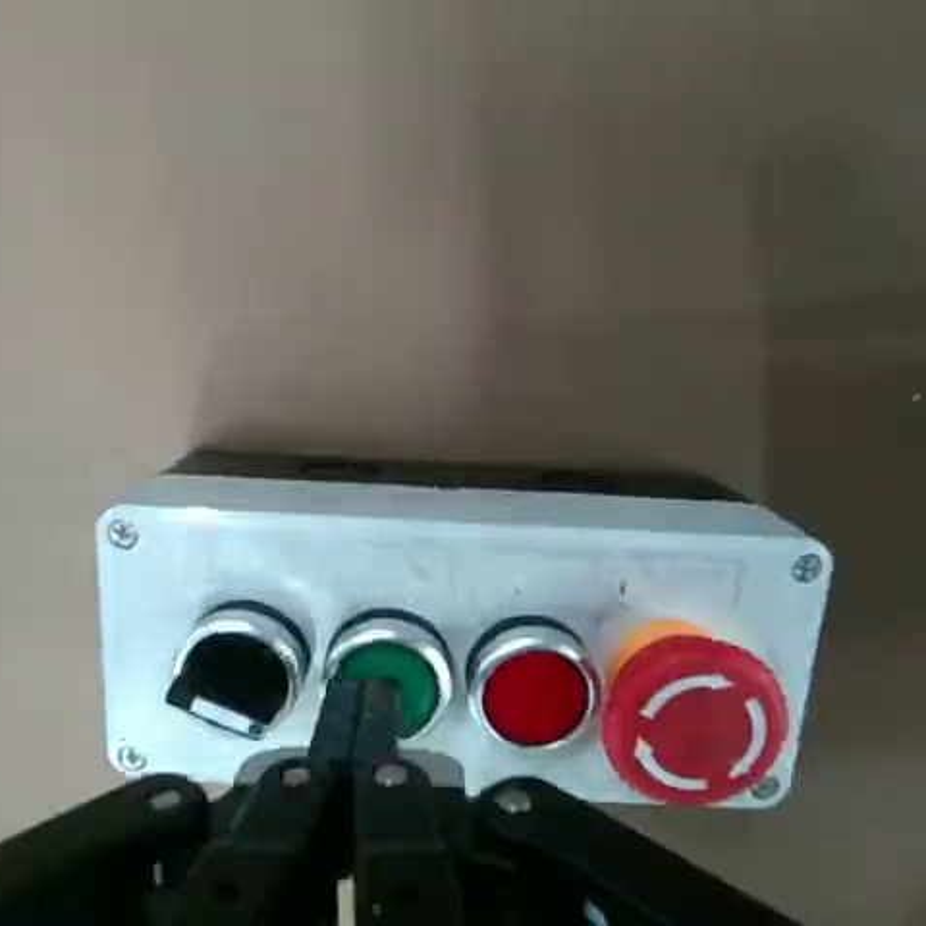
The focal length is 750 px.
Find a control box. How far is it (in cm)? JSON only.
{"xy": [593, 635], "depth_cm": 17.2}
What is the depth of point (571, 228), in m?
0.217
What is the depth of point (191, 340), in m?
0.225
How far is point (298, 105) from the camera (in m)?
0.210
